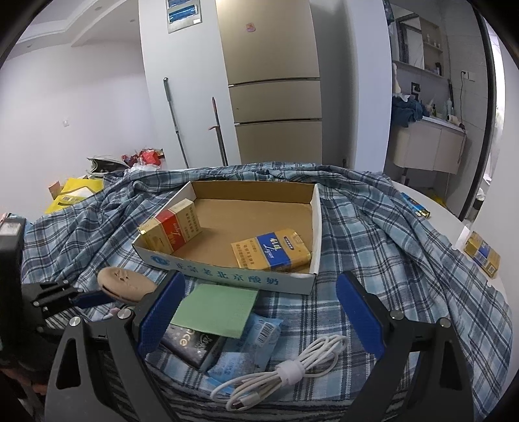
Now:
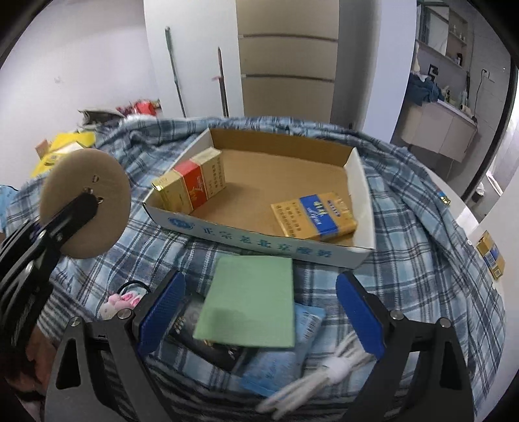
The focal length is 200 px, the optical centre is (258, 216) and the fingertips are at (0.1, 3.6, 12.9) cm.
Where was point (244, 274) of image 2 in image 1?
[202, 297]
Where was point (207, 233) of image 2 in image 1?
[179, 268]
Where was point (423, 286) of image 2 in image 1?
[394, 297]
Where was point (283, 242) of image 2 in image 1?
[236, 272]
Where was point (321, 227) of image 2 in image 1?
[274, 260]
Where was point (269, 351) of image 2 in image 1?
[229, 352]
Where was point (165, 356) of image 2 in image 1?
[151, 358]
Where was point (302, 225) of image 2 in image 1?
[255, 259]
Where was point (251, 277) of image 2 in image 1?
[211, 300]
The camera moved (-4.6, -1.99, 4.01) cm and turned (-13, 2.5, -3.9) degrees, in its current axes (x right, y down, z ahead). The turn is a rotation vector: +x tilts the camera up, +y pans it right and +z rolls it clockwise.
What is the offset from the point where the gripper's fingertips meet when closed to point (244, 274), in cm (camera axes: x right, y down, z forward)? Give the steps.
Match in image 1: (202, 297)
Lens distortion: too large to triangulate
Depth ~ 16.7 cm
Right of the camera = (x - centre x) * depth / focal length = (244 - 258) * 16.7 / 200 = -1.2 cm
Down from the camera = (y - centre y) * depth / focal length = (274 - 216) * 16.7 / 200 = 4.8 cm
Offset = (right, down, depth) - fingertips = (-1.2, 4.8, 16.7) - (0.1, 3.6, 12.9) = (-1.3, 1.2, 3.8) cm
Between the fingers? no
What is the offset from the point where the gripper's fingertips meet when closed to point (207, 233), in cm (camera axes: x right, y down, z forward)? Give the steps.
Match in image 1: (179, 268)
Lens distortion: too large to triangulate
Depth ~ 19.8 cm
Right of the camera ~ -5.2 cm
Down from the camera ~ 1.7 cm
Offset = (right, down, depth) - fingertips = (-5.2, 1.7, 19.8) - (0.1, 3.6, 12.9) = (-5.3, -1.9, 6.9) cm
Between the fingers? no
